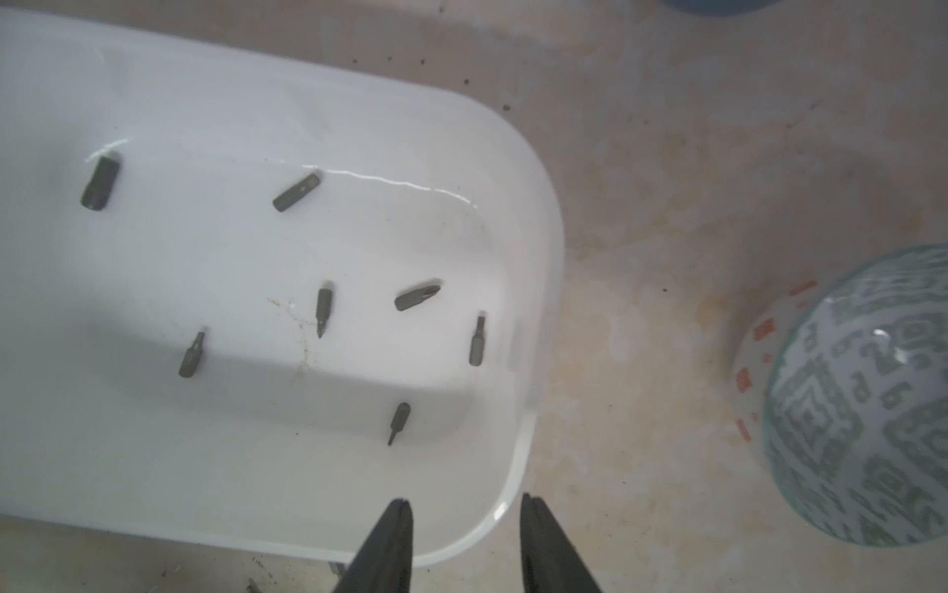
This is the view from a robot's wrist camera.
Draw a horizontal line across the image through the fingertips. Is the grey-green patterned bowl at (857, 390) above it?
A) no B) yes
B
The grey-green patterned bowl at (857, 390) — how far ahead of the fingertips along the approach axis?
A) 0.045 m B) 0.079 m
B
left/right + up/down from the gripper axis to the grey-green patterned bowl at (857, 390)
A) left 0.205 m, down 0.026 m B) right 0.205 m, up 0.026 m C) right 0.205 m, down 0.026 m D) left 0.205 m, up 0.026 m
C
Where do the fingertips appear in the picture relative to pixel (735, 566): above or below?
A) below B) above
B
